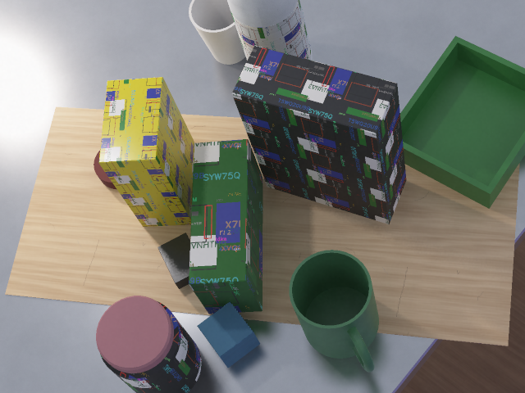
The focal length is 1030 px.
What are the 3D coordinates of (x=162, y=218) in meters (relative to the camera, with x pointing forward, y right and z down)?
(1.158, -0.112, 0.025)

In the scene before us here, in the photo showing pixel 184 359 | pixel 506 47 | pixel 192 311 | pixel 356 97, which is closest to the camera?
pixel 356 97

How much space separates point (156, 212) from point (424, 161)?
302 mm

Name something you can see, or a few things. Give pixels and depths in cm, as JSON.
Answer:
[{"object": "tray", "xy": [467, 122], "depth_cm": 116.6}, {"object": "box", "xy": [148, 151], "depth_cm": 103.0}]

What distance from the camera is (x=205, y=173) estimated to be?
108.8 centimetres

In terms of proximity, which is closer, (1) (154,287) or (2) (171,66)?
(1) (154,287)

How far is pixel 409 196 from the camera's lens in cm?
114.3

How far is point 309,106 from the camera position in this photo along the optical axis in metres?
0.966

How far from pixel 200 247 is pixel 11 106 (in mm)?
381

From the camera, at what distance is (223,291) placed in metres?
1.058

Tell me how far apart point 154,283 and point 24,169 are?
23.3cm

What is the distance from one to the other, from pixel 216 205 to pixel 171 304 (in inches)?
5.47

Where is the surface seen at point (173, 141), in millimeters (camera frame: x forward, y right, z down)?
(1097, -95, -59)

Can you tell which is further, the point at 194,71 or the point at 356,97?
the point at 194,71

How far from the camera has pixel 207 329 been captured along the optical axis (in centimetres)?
107.1

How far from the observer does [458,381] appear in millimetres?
1872

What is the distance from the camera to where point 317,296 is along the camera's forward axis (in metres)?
1.107

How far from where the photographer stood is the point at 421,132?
1171mm
